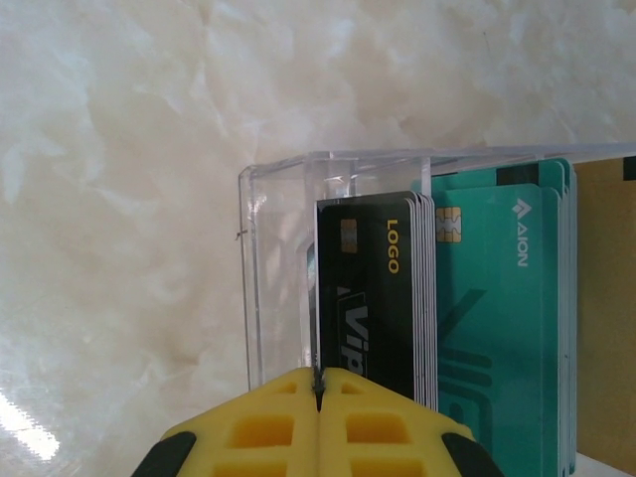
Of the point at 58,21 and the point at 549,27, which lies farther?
the point at 549,27

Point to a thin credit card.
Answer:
[318,298]

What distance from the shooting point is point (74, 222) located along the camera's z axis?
13.8cm

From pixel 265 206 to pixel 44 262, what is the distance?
3.18 inches

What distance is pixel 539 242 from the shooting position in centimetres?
10.6

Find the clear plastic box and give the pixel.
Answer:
[248, 278]

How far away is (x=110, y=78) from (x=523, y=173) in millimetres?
140

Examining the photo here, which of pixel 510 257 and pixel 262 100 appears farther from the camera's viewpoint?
pixel 262 100

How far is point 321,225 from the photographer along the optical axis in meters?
0.124

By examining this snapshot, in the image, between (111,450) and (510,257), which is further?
(111,450)

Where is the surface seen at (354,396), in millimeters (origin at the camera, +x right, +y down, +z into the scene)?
(7, 30, 77)

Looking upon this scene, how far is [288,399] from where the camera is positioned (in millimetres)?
75

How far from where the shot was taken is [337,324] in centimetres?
11.9

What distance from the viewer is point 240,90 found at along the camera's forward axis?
0.148 metres

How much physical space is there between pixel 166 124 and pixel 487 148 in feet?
0.430

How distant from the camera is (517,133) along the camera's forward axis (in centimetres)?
17.5

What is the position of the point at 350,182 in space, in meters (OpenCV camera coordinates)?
(0.013, -0.024, 0.156)

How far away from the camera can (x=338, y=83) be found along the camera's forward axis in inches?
6.14

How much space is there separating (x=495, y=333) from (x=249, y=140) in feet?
0.355
